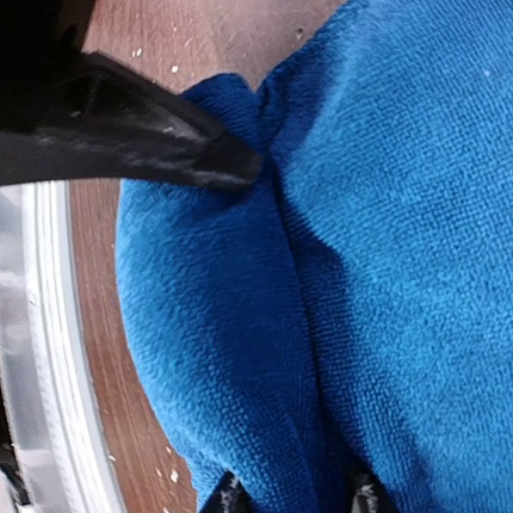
[request] Wrist camera view: which way, up or down, to aim the gripper at the blue towel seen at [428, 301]?
[reply] Up.
[request] Lateral offset, tool tip to the blue towel in centimetres?
[reply] 2.6 centimetres right or so.
[request] By how much should the gripper move forward to bring its tips level with the blue towel in centimetres?
[reply] I'd say 0.7 centimetres.
